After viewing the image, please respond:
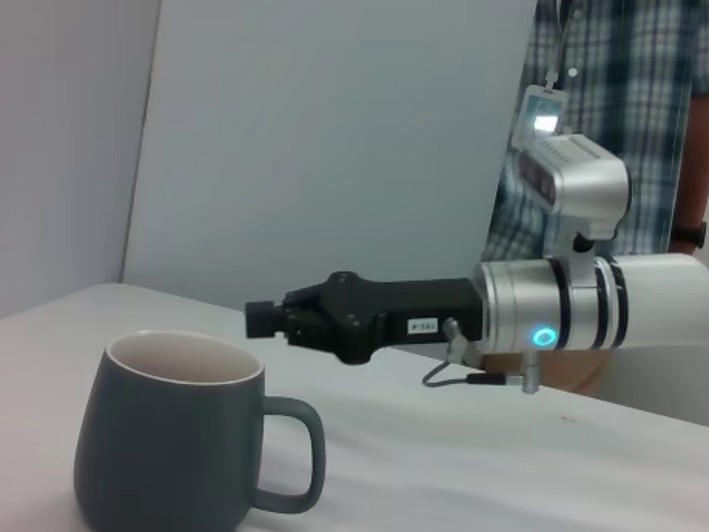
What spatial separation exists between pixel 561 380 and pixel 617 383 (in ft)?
1.607

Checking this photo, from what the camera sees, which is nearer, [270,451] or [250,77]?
[270,451]

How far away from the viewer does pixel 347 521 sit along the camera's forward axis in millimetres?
515

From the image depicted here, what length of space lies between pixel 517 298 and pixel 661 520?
0.171 metres

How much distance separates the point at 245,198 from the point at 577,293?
0.451 meters

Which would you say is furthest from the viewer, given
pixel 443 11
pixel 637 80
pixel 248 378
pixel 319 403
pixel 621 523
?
pixel 637 80

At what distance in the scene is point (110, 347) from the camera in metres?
0.473

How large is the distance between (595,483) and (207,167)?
47.7 centimetres

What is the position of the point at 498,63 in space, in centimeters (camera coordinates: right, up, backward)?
(14.3, 20.1, -93.3)

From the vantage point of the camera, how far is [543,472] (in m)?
0.636

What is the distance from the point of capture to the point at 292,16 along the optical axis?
0.893 meters

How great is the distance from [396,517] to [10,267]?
1.242 ft

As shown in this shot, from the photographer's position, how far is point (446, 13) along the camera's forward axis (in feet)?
2.996

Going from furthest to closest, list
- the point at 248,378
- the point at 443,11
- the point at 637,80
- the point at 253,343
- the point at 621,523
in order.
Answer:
1. the point at 637,80
2. the point at 443,11
3. the point at 253,343
4. the point at 621,523
5. the point at 248,378

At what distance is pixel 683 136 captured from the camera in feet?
4.770

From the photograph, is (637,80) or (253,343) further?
(637,80)

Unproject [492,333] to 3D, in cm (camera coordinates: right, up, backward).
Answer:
(8.1, -4.0, -55.8)

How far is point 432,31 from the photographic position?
36.04 inches

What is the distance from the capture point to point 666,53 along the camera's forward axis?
1.429 metres

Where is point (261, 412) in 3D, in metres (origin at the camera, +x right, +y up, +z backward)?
(-0.048, -0.076, -0.488)

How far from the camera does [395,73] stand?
3.017ft

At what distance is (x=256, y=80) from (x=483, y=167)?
24.5 centimetres

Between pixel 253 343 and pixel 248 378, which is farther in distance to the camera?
pixel 253 343
